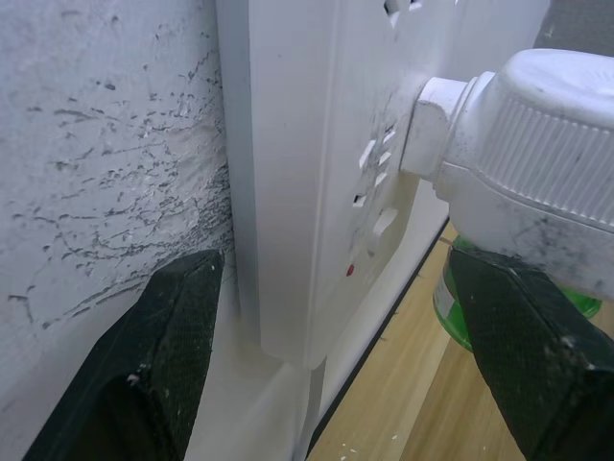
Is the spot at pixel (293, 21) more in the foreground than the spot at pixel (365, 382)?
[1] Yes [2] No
[1]
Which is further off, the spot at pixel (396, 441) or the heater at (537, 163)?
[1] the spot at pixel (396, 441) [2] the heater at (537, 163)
[1]
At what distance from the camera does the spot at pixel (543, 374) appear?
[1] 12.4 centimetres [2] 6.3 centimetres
[2]
